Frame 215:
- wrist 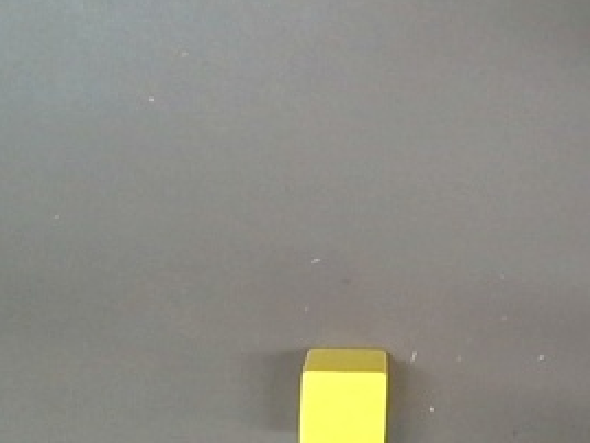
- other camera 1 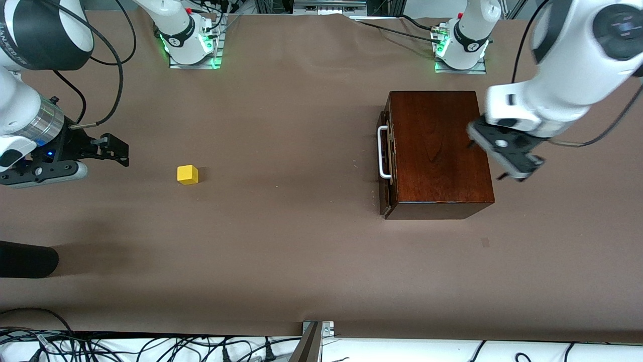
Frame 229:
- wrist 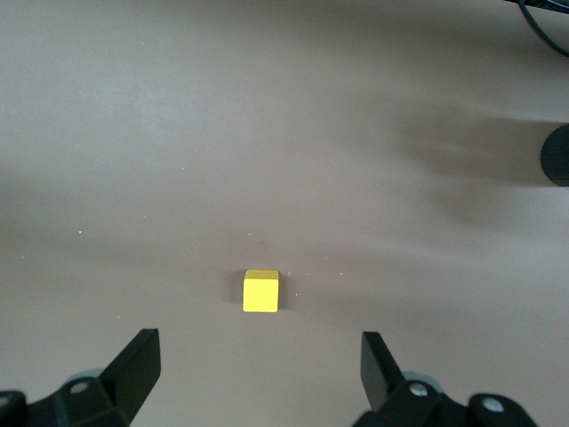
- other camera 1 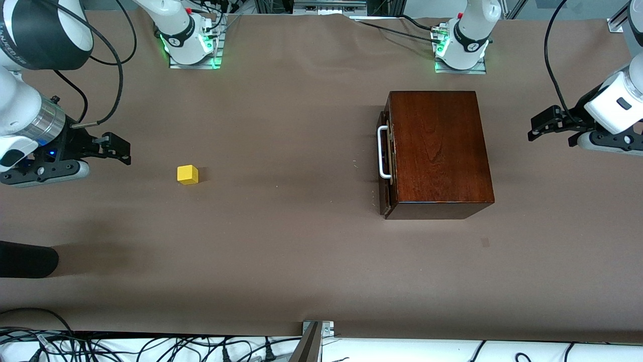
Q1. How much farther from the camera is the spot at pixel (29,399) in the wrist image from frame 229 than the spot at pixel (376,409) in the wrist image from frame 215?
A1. 7.5 centimeters

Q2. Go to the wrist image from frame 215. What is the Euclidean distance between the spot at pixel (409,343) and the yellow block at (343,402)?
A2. 6.8 centimeters

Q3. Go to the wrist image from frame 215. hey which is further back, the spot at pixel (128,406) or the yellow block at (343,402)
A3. The spot at pixel (128,406)

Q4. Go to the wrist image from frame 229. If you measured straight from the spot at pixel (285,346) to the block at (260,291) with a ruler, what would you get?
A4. 12.7 centimeters

